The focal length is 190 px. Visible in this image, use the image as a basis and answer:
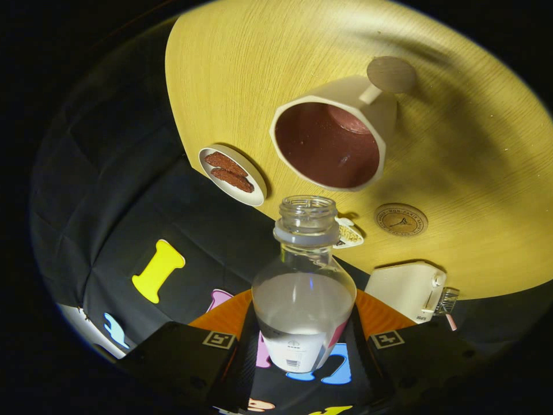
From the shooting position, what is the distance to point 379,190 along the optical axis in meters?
0.24

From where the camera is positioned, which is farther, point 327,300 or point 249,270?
point 249,270

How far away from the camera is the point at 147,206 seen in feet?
2.40

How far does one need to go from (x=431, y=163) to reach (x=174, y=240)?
0.80 meters

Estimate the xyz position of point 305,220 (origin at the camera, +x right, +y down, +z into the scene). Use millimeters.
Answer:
(13, 7, 83)

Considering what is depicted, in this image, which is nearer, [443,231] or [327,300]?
[327,300]

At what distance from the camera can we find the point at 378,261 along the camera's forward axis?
44.2 cm

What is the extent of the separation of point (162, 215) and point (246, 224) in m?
0.39

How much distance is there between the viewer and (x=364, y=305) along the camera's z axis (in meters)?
0.10

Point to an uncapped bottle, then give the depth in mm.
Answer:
(303, 288), 84 mm

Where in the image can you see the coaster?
[400,219]

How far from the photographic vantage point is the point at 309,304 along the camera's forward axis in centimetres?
8.0

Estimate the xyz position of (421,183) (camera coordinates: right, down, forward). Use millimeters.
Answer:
(179, -38, 183)

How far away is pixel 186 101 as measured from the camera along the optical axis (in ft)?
0.91

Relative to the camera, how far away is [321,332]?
0.248ft

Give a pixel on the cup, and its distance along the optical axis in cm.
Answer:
(330,144), 16.2 cm

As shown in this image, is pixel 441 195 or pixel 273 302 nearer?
pixel 273 302

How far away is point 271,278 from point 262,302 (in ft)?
0.06

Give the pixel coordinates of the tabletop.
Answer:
(478,150)

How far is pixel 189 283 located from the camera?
59.0 centimetres

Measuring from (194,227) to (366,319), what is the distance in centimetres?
70.8
